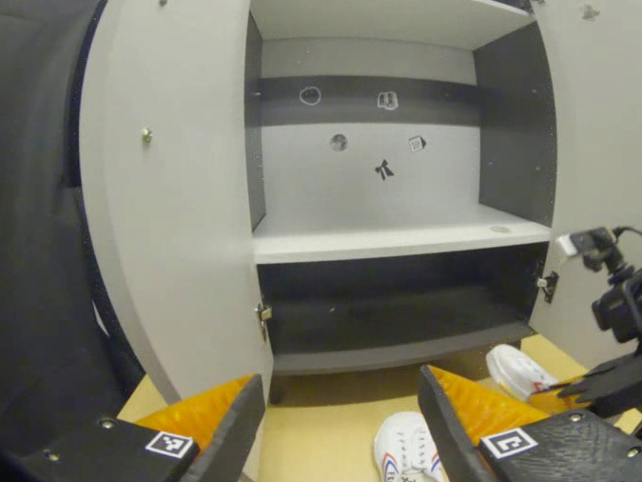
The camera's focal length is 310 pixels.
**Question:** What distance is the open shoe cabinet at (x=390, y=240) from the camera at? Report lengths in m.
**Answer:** 0.41 m, roughly.

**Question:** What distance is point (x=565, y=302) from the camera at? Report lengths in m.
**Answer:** 0.36 m, roughly.

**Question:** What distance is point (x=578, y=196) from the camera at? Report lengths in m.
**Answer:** 0.33 m, roughly.

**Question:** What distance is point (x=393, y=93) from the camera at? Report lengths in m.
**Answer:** 0.55 m, roughly.

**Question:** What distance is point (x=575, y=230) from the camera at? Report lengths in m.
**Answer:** 0.34 m, roughly.

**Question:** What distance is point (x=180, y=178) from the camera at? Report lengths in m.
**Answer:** 0.18 m, roughly.

